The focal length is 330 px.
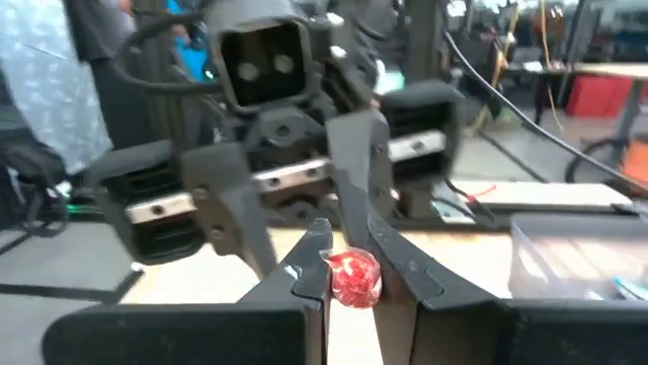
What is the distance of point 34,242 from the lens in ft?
1.553

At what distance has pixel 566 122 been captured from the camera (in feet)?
12.718

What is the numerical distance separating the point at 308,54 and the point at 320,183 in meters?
0.067

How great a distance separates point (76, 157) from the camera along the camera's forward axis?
238.9 cm

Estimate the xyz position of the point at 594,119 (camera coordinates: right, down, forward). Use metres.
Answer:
(3.183, -0.704, 3.833)

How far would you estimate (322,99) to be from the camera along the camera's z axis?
0.585 feet

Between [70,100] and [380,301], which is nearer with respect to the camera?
[380,301]

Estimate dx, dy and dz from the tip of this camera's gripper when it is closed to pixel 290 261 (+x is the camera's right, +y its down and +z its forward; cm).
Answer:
(-1.8, 0.0, -3.5)

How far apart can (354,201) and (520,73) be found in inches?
170.81

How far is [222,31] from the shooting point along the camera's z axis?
5.88 inches

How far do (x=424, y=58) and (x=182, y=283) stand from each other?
1.310 ft

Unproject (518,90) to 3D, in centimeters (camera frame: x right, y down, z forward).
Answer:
(222.9, -100.8, 373.6)

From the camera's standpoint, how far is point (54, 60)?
2201mm

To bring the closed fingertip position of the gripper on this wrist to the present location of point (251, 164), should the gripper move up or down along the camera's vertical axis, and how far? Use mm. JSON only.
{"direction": "up", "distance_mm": 26}

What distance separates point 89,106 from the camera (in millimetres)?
2490

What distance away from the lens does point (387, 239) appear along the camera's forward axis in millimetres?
88

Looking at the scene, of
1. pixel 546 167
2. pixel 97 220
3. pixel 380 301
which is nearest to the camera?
pixel 380 301

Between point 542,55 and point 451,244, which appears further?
point 542,55

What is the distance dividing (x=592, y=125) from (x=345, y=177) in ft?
15.610

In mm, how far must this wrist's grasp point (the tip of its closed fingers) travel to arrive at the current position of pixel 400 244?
26

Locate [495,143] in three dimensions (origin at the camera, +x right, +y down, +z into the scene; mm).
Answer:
(1856, -386, 3541)

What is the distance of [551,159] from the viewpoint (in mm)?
3044

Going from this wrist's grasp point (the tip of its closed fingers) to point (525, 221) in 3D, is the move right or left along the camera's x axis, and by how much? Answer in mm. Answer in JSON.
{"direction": "right", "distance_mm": 223}

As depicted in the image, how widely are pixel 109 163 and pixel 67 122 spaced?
2784mm

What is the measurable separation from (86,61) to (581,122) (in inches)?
198.39

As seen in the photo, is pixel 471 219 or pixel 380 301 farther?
pixel 471 219

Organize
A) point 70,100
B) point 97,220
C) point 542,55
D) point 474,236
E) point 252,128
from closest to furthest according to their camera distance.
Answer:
point 252,128
point 474,236
point 97,220
point 70,100
point 542,55
